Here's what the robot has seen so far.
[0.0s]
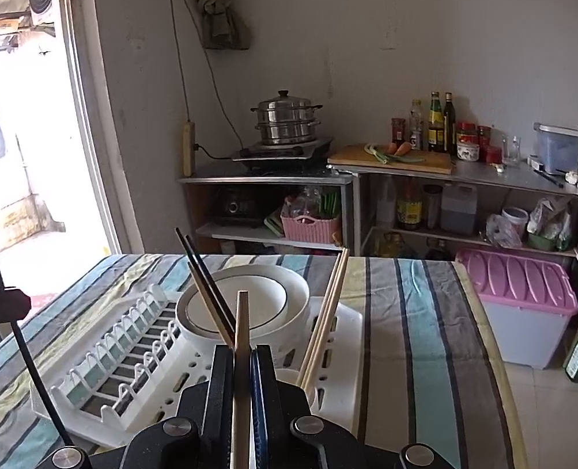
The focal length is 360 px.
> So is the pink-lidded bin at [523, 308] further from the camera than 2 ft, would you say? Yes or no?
yes
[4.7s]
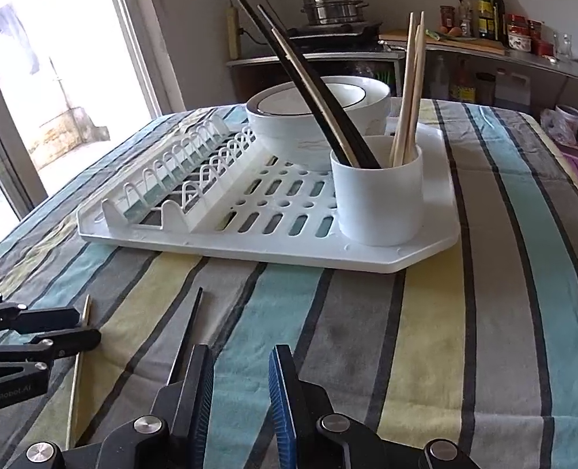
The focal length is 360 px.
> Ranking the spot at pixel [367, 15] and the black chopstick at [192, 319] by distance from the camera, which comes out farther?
spot at pixel [367, 15]
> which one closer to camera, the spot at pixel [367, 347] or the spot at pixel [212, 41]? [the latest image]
spot at pixel [367, 347]
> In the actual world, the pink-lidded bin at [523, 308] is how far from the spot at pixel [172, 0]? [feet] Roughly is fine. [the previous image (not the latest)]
6
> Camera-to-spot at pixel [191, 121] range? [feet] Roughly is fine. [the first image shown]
5
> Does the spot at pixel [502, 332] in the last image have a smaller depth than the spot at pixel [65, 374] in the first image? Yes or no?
yes
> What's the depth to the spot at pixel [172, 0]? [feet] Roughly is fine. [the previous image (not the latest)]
4
